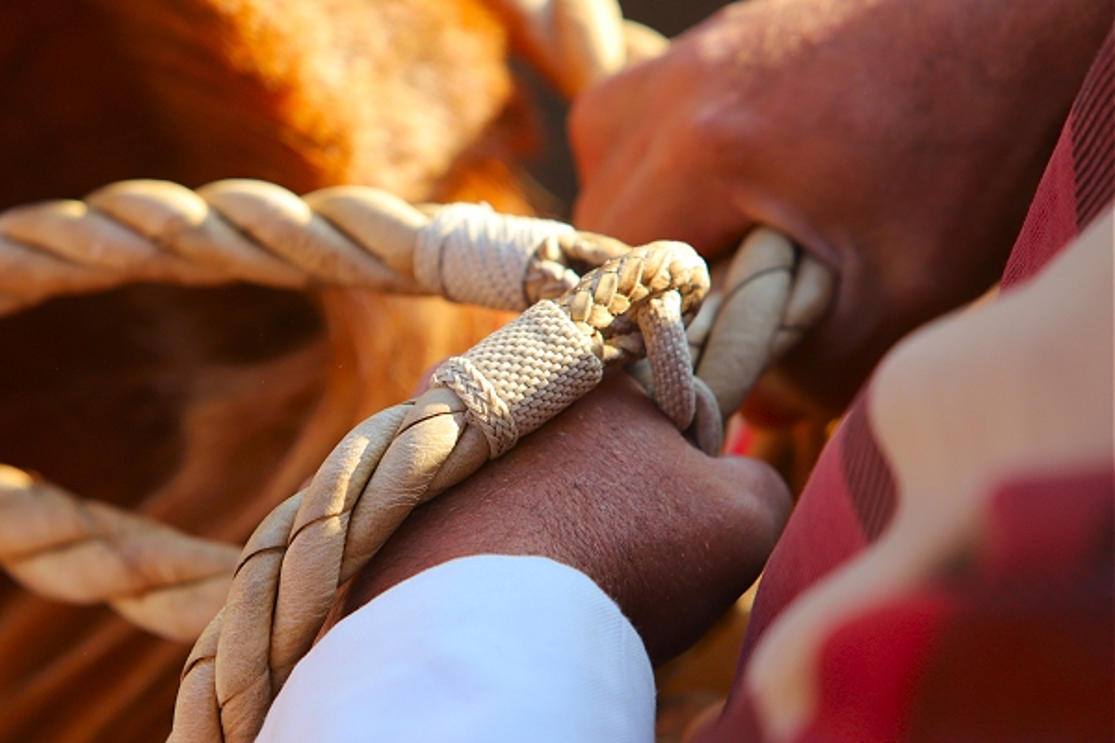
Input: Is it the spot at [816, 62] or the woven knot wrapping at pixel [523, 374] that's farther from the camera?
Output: The spot at [816, 62]
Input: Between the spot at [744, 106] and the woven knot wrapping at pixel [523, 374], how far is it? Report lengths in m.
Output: 0.168 m
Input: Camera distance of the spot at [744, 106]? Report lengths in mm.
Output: 524 mm
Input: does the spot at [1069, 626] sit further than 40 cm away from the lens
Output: No
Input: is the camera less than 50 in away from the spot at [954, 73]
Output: Yes
